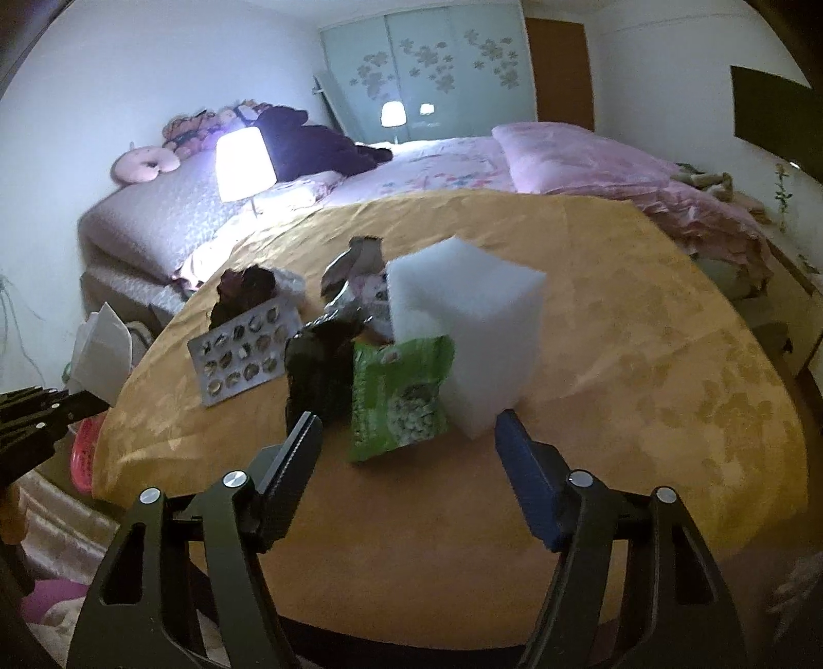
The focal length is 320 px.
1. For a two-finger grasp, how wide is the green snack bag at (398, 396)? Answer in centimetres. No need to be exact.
4 cm
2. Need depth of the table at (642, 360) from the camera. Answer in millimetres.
167 mm
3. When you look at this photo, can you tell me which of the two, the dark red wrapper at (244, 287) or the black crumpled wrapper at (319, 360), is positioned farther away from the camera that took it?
The dark red wrapper
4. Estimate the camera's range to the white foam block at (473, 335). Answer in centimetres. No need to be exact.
11 cm
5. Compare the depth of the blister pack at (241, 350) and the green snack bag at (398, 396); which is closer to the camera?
The green snack bag
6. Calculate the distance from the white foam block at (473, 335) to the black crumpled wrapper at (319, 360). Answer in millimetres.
83 mm
